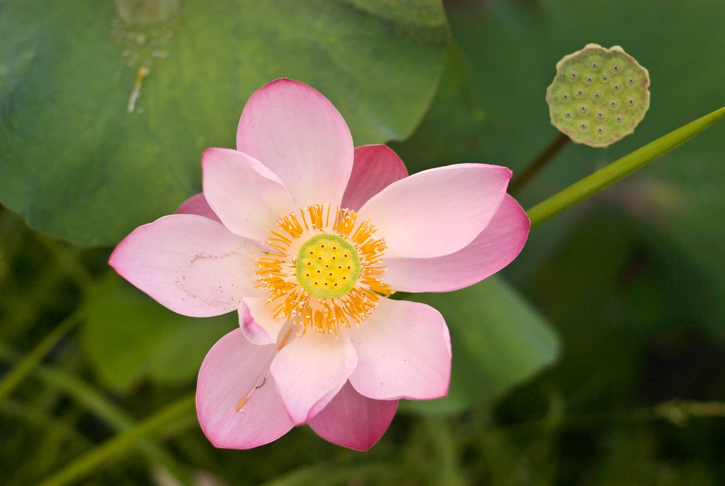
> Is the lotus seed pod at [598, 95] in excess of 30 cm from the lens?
Yes
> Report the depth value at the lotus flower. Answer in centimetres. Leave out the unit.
49.5
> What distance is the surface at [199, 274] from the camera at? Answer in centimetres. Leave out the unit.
47.7
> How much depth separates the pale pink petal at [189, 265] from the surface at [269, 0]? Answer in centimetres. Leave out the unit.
9.0
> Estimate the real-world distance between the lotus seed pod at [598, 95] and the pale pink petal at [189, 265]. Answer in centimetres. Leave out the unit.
24.7
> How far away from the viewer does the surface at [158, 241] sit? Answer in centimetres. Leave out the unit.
46.1
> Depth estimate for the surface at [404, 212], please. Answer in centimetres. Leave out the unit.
49.2
